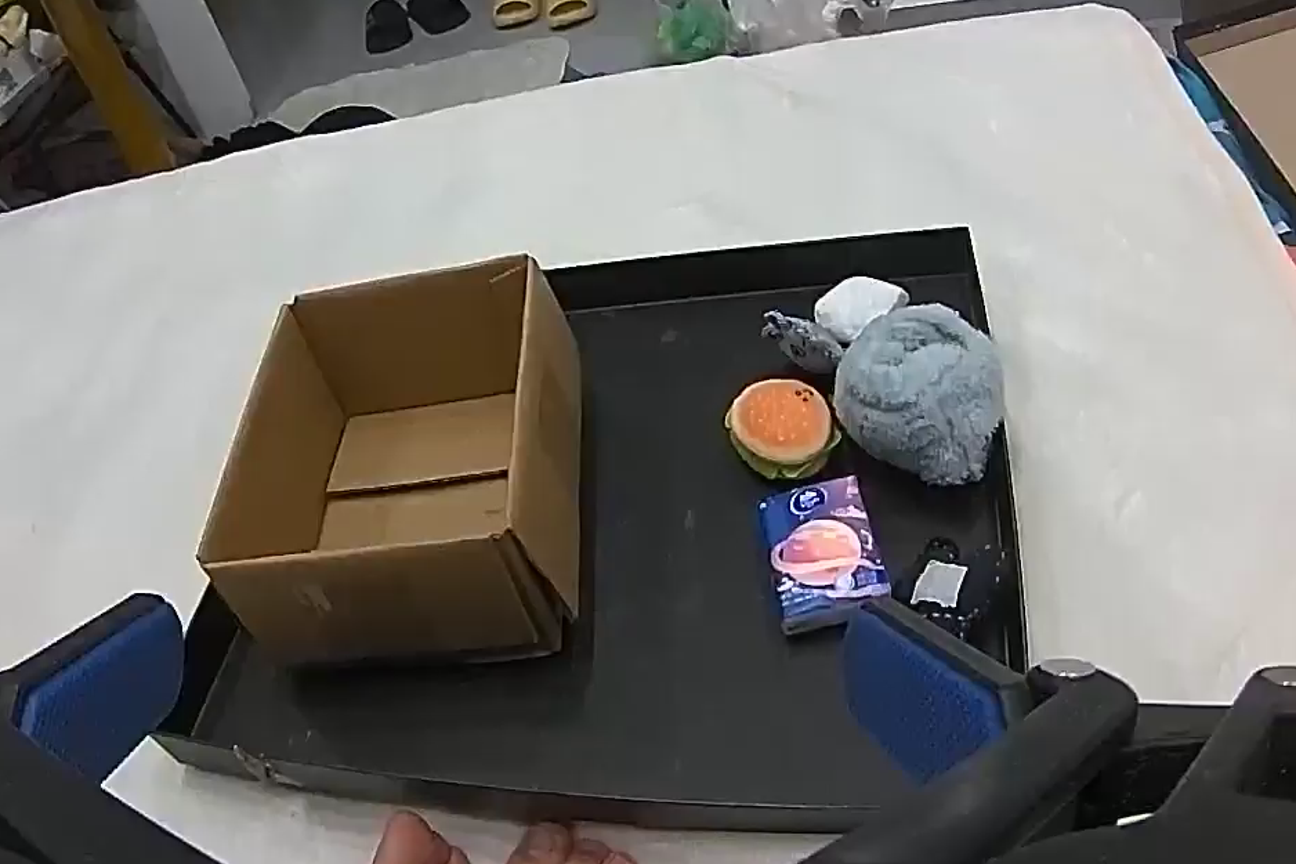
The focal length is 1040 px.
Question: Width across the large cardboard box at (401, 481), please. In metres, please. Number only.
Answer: 0.164

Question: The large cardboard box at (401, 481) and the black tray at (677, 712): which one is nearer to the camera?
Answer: black tray

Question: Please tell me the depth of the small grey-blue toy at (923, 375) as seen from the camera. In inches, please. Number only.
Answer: 16.1

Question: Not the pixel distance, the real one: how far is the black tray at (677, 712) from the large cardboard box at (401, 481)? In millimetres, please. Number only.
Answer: 198

